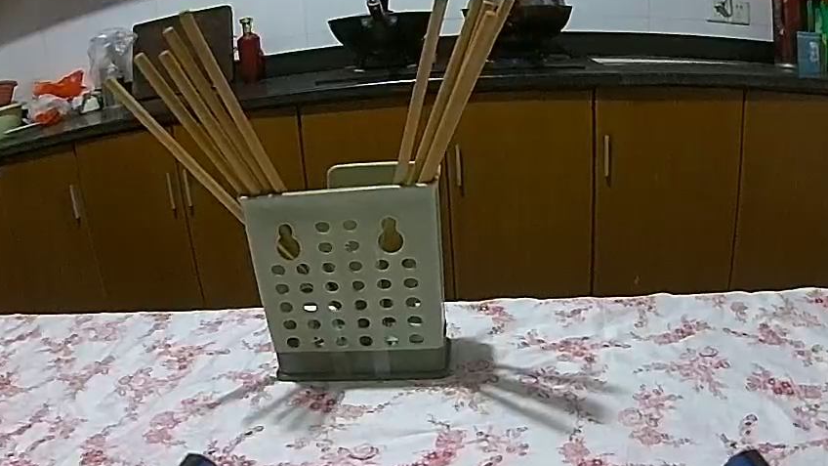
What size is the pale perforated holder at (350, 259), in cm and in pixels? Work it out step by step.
Real span ~ 15.2 cm
Opposite edges: (338, 167), (352, 377)
Span in pixels = sqrt((352 - 338)**2 + (377 - 167)**2) = 210 px
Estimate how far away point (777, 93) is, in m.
1.405
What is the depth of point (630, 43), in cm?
187.6
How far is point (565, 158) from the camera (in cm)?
149.7
